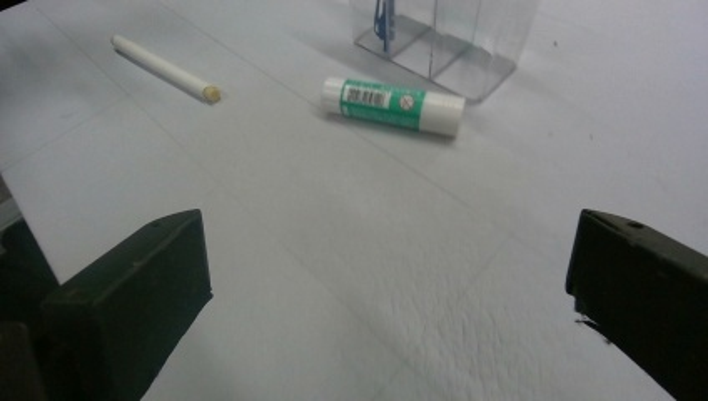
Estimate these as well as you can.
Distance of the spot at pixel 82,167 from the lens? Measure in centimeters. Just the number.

26.5

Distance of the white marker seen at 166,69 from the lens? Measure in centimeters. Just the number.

30.5

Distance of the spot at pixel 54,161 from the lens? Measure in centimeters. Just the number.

27.1

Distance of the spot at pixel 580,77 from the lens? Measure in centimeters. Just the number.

26.8

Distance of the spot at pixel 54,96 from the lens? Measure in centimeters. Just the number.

31.4

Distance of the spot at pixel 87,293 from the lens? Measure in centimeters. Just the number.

5.7

